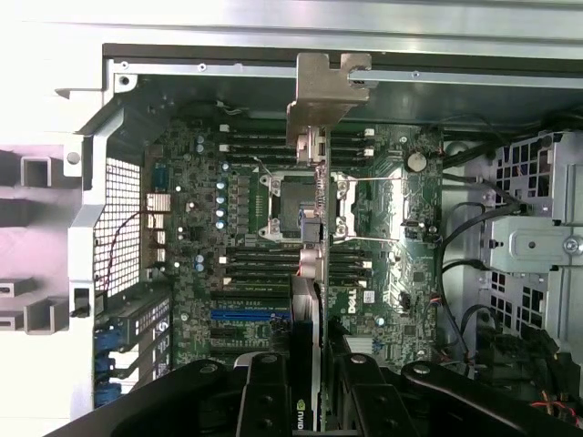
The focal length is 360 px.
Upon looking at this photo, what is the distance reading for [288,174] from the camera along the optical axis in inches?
14.84

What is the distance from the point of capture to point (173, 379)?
9.4 cm

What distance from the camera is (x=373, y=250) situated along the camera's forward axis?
381mm

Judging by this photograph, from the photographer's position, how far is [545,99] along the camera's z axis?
26.4cm

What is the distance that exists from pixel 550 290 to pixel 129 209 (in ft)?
1.224

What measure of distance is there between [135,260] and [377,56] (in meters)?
0.267

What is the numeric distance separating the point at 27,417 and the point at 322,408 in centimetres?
43.9

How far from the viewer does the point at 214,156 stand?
1.234 ft

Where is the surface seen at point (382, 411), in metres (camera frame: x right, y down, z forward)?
(0.020, 0.042, 0.079)

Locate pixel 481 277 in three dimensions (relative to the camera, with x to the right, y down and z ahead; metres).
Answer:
(0.214, 0.061, 0.399)

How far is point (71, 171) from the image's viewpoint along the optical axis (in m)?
0.244

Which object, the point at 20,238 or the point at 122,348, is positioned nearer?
the point at 122,348

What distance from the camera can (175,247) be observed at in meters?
0.378

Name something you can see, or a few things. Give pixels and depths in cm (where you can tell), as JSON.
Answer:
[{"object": "bent silver bracket", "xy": [321, 100], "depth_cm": 11.4}, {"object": "gpu", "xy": [314, 237]}]

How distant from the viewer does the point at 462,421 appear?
0.088 m

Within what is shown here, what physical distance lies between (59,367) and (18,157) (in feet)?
0.784

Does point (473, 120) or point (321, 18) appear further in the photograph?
point (321, 18)

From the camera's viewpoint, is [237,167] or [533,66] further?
[237,167]
